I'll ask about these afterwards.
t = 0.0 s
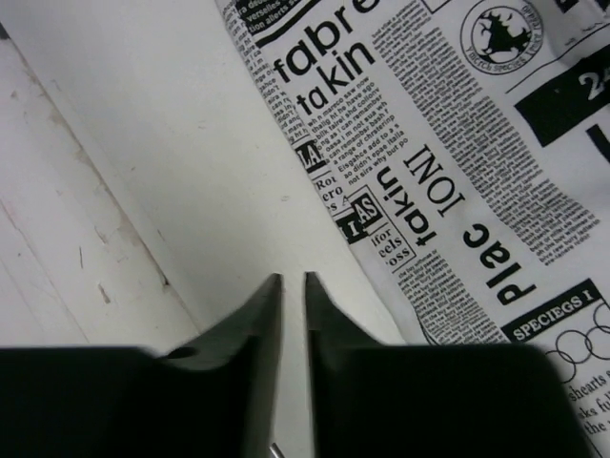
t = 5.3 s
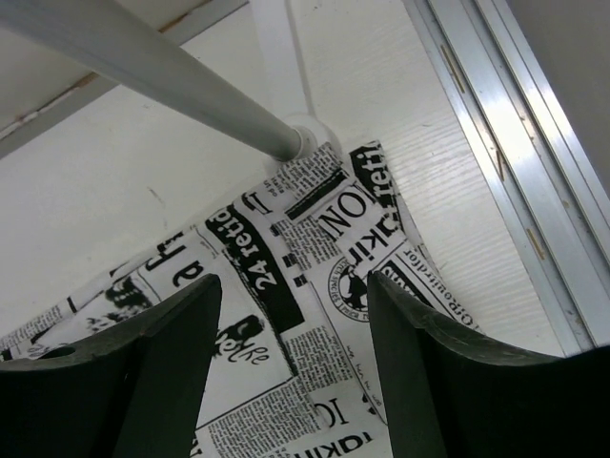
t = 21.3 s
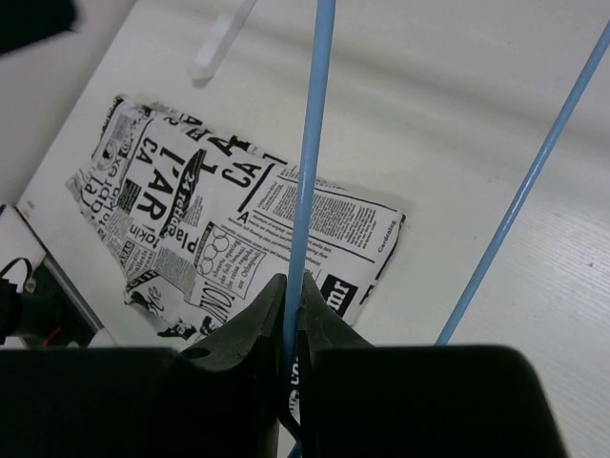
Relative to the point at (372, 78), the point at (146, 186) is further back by 92 mm.
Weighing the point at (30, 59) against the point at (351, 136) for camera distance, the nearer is the point at (351, 136).
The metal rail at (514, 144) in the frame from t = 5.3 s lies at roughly 266 mm from the camera.
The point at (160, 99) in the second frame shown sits 147 mm from the camera.
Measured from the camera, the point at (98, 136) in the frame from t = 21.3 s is 641 mm away.
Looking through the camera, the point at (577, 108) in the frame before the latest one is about 258 mm away.
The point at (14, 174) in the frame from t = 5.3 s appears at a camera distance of 407 mm.
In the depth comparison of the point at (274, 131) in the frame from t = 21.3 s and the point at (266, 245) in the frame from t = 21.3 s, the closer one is the point at (266, 245) in the frame from t = 21.3 s.
